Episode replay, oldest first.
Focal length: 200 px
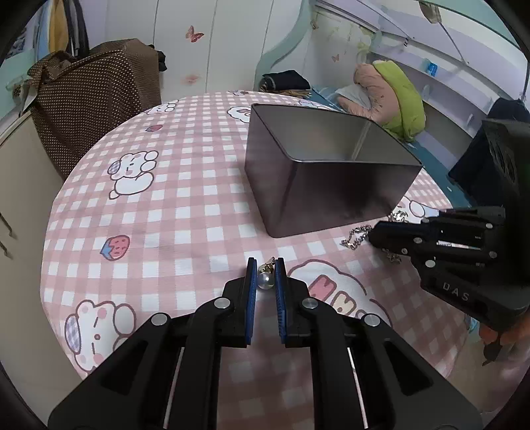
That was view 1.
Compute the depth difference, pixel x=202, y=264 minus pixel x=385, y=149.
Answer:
roughly -2.3 in
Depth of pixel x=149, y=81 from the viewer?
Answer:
roughly 25.4 in
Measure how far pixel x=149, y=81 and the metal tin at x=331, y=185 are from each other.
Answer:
roughly 37.1 in
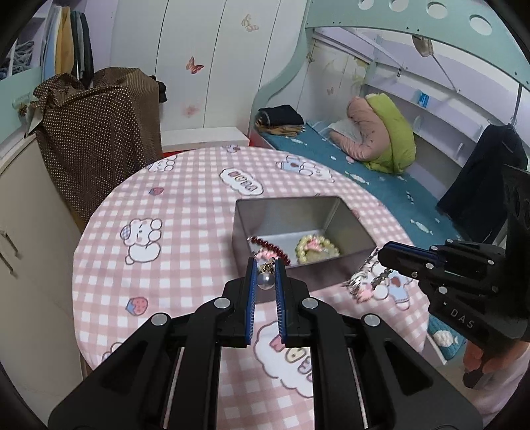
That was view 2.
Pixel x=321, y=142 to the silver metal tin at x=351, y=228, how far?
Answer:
roughly 54.5 in
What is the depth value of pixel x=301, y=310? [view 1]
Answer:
roughly 3.0 in
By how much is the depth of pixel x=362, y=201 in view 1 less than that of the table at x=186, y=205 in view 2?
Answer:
5.7 in
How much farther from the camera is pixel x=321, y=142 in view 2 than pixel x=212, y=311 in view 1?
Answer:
55.1 in
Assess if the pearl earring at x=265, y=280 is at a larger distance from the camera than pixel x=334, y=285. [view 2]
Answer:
no
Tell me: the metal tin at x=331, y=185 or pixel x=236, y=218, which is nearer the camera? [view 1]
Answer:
the metal tin at x=331, y=185
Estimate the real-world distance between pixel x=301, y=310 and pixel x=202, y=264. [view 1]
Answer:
roughly 3.1 in
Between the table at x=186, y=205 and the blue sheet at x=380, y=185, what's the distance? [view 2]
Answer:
roughly 48.7 in
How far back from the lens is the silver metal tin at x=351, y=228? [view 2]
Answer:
roughly 9.7 in
